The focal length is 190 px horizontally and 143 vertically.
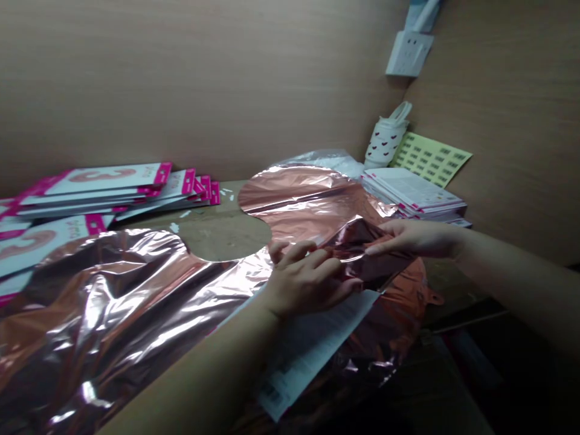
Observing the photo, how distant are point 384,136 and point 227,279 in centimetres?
59.1

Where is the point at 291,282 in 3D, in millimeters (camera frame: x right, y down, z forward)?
(3, 95, 215)

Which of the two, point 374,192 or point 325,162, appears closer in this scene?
point 374,192

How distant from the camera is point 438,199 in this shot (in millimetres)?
411

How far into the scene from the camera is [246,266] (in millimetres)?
353

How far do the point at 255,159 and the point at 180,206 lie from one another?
0.271m

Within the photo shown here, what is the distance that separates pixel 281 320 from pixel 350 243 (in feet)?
0.547

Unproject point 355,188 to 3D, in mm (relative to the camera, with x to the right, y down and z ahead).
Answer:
(183, -107, 519)

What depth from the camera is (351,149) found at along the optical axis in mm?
607

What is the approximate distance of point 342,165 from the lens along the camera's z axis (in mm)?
549

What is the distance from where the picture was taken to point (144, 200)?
0.451 m

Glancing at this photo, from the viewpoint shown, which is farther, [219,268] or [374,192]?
[374,192]

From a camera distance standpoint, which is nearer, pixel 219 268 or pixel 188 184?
pixel 219 268

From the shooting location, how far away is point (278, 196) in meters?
0.509

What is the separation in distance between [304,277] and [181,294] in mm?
215

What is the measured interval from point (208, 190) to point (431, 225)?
48.8cm

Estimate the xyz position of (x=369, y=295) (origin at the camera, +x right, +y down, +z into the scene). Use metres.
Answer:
(0.102, 0.131, 0.233)

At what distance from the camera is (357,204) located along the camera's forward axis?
0.487 meters

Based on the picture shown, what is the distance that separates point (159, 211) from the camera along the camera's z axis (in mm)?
499

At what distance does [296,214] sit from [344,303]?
28.5cm

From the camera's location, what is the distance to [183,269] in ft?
1.148

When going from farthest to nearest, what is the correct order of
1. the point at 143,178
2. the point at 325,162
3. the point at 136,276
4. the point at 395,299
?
the point at 325,162
the point at 143,178
the point at 136,276
the point at 395,299

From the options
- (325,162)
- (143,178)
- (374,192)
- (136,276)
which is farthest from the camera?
(325,162)
